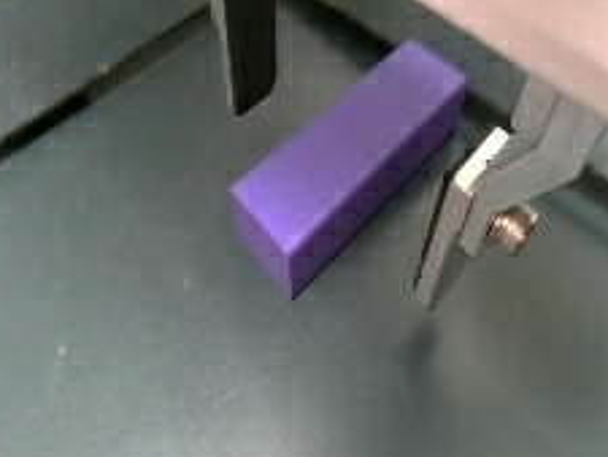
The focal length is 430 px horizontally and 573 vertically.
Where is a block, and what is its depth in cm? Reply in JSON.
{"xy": [304, 201], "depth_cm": 14.5}
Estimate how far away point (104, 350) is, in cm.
14.4
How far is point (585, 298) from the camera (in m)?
0.148
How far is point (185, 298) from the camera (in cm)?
15.3
